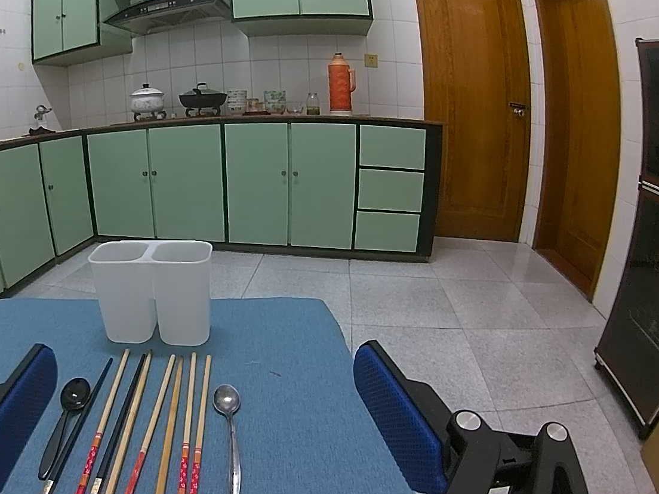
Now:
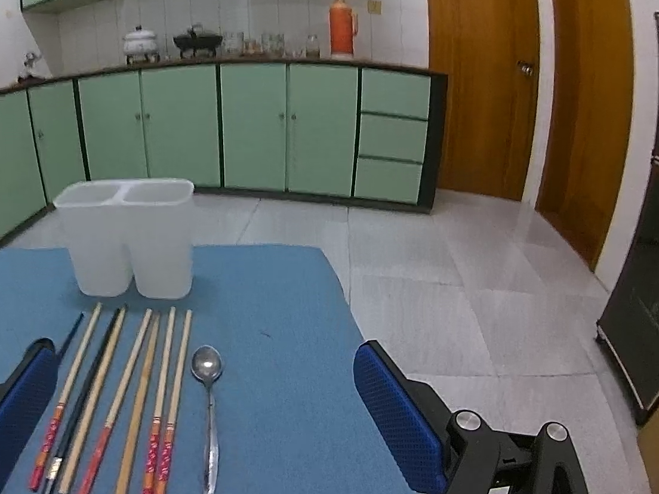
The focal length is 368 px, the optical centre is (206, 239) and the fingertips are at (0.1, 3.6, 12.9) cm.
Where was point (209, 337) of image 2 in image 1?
[227, 377]
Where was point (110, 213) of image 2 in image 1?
[137, 270]
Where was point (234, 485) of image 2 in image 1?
out of view
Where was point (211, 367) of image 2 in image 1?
[230, 401]
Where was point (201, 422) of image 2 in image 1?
[224, 447]
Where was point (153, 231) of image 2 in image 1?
[178, 285]
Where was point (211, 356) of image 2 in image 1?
[230, 393]
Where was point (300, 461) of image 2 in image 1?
[309, 477]
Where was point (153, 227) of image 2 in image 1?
[178, 282]
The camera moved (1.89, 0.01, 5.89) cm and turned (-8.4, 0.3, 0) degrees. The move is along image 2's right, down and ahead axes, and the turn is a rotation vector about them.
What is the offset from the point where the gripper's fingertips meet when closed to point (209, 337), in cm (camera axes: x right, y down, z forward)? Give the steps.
In image 1: (227, 377)
Lens distortion: too large to triangulate
Estimated depth ≈ 36.0 cm
Right of the camera ≈ 0.3 cm
Down from the camera ≈ 9.8 cm
From the fingertips = (right, down, depth) - fingertips = (0.3, 9.8, 36.0) - (0.1, 3.6, 12.9) = (0.2, 6.2, 23.1) cm
Between the fingers? no
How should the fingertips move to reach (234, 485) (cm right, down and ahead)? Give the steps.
In image 1: out of view, so can't triangulate
Estimated depth ≈ 21.5 cm
Right of the camera ≈ 2.0 cm
Down from the camera ≈ 17.2 cm
From the fingertips = (right, down, depth) - fingertips = (2.0, 17.2, 21.5) - (0.1, 3.6, 12.9) = (1.9, 13.6, 8.6) cm
Between the fingers? no
